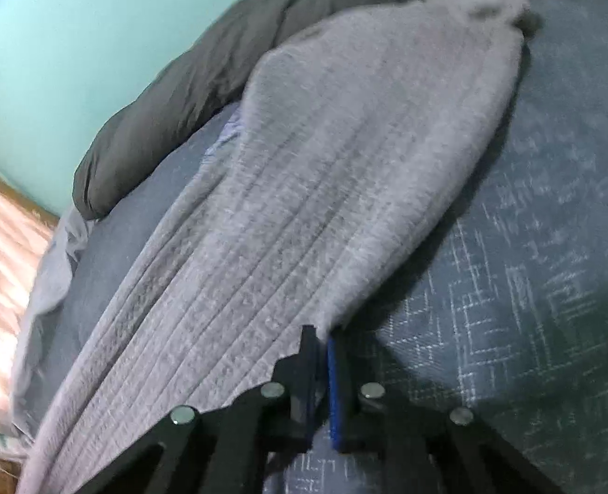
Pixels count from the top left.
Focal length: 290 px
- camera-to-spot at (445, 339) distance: 10.9 centimetres
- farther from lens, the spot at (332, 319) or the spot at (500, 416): The spot at (332, 319)
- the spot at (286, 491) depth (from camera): 10.5 centimetres
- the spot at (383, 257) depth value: 13.0 centimetres
